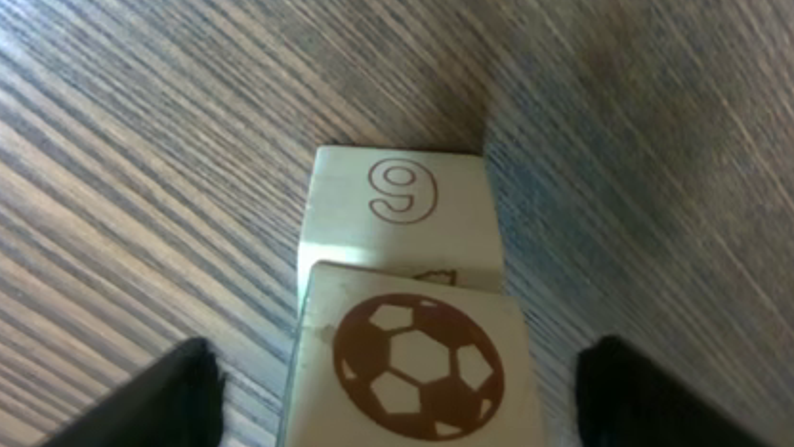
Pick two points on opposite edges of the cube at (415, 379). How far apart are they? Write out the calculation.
Physical span ≈ 2.8 cm
Opposite edges: (291, 379), (533, 379)
Span in the image = 533 − 291 = 242 px
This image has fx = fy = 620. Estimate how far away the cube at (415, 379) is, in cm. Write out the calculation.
Depth = focal length × physical span / span in the image = 620 × 2.8 / 242 = 7.2 cm
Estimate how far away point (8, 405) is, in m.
0.15
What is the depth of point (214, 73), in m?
0.10
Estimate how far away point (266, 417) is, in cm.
15.8
